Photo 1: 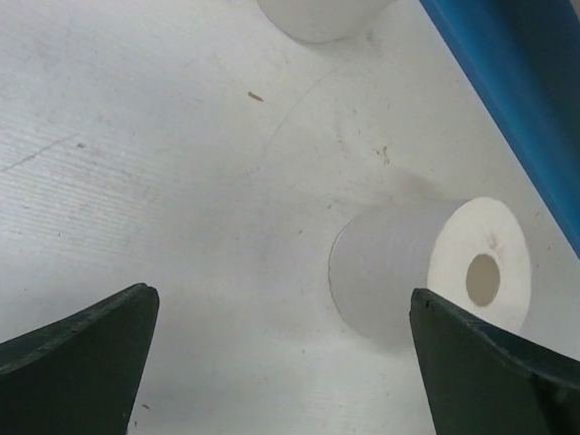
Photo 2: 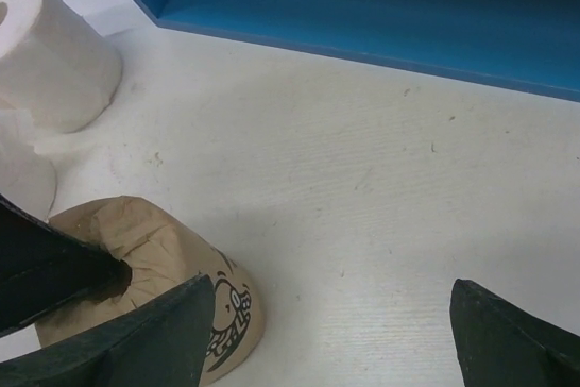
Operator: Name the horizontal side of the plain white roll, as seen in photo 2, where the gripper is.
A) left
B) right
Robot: B)
